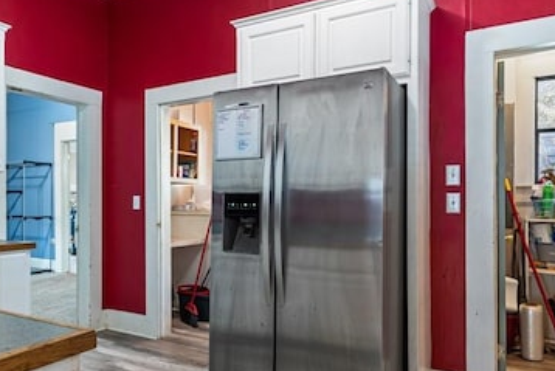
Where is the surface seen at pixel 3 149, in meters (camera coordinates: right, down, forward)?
(-1.77, -0.23, 2.85)

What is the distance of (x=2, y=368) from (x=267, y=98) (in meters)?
1.95

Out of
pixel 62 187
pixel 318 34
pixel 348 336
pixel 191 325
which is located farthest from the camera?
pixel 62 187

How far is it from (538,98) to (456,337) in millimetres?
2439

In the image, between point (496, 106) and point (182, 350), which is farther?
point (182, 350)

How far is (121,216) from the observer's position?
3943 millimetres

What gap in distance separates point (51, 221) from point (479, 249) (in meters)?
6.02

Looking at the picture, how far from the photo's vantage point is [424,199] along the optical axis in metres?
2.76

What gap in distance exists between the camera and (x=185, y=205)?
514cm

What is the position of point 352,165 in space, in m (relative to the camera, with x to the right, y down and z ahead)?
(0.33, -0.09, 2.26)

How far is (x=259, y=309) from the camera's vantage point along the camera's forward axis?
7.94 ft

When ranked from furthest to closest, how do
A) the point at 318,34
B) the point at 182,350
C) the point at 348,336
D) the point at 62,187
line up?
1. the point at 62,187
2. the point at 182,350
3. the point at 318,34
4. the point at 348,336

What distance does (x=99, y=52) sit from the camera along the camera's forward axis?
398cm

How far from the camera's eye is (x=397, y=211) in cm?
247

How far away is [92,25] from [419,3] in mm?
2683

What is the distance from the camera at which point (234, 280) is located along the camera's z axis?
97.9 inches

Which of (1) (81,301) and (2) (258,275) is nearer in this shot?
(2) (258,275)

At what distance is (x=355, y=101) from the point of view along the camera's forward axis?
2.27 m

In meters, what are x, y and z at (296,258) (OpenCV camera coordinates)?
(0.08, 0.36, 2.34)

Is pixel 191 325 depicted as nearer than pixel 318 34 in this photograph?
No

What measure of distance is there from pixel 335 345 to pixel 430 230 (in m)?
1.00

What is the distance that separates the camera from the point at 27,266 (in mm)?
2700

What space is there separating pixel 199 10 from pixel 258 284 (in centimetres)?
229
